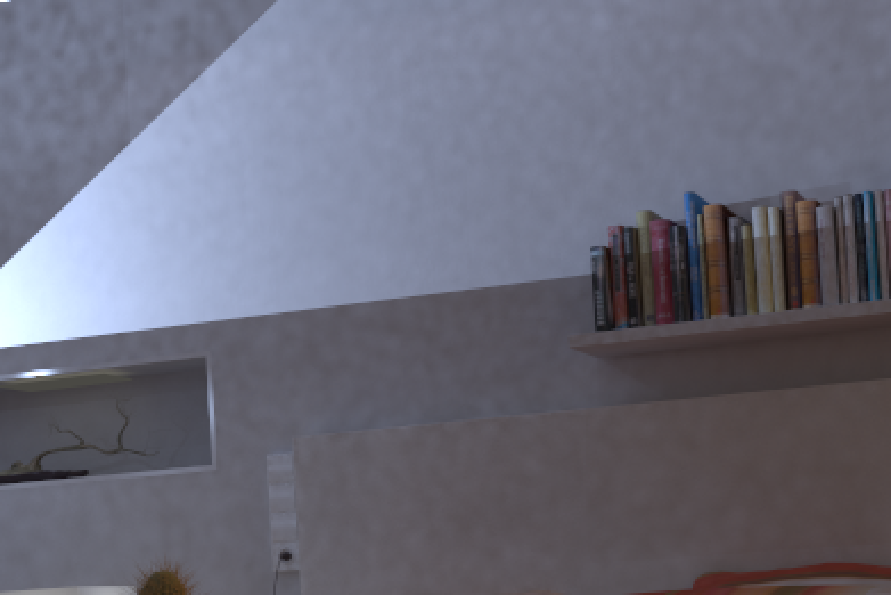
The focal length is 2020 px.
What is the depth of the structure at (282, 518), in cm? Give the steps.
Opposite edges: (279, 452), (286, 569)
Physical size ≈ 28.8 cm
Size in the image = √((286 - 279)² + (569 - 452)²) = 117 px
Distance = focal length × physical size / size in the image = 2020 × 28.8 / 117 = 497.2 cm
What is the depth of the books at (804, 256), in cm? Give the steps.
Opposite edges: (791, 190), (799, 309)
Physical size ≈ 25.5 cm
Size in the image = √((799 - 791)² + (309 - 190)²) = 119 px
Distance = focal length × physical size / size in the image = 2020 × 25.5 / 119 = 432.9 cm
